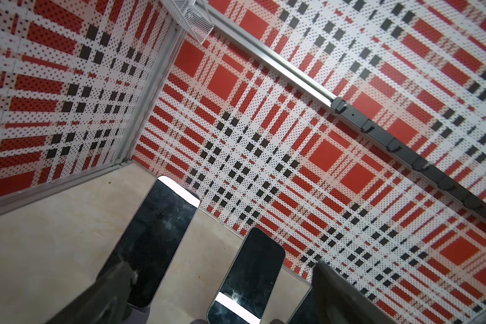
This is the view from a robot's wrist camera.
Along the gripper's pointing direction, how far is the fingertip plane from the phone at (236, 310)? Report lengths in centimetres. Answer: 9.3
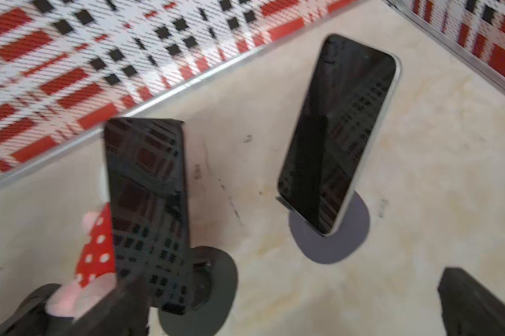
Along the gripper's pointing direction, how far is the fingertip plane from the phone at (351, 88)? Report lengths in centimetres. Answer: 15.1
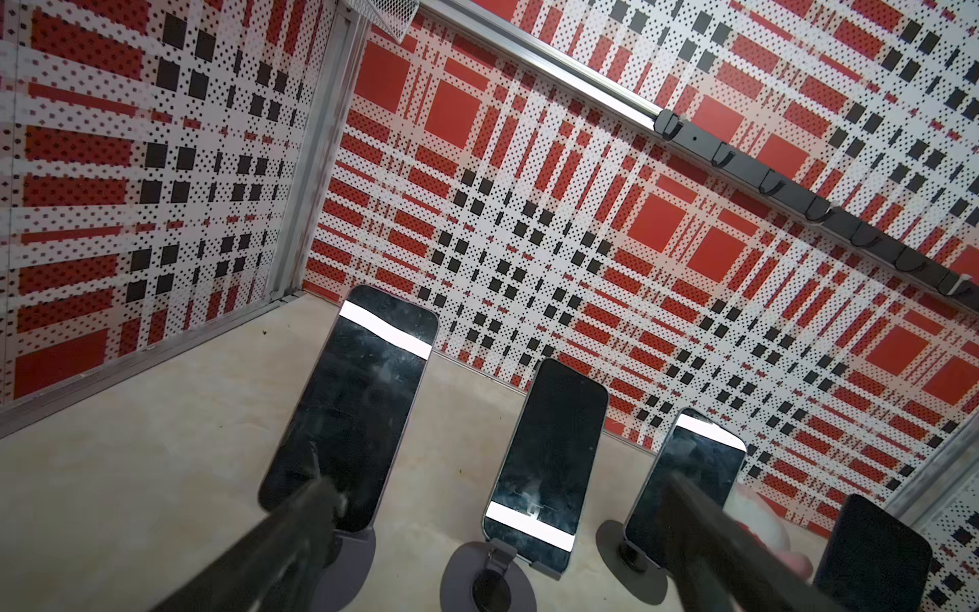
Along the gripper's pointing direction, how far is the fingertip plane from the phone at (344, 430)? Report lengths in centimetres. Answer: 11.2
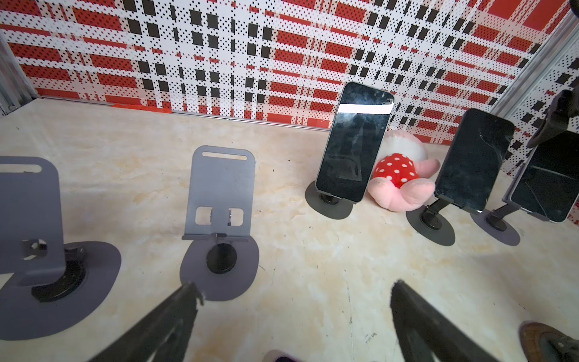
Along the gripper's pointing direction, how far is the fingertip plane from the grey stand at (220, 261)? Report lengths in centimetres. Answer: 10.5
